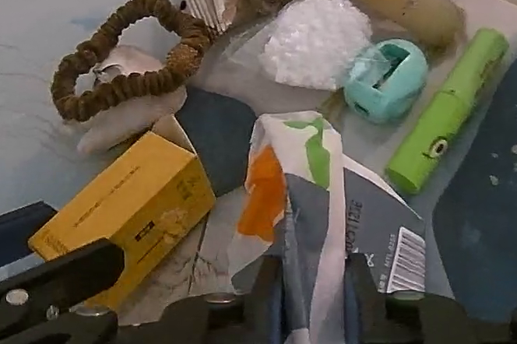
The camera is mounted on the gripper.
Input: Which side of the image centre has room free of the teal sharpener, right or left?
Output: left
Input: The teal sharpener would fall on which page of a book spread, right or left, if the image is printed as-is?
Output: right
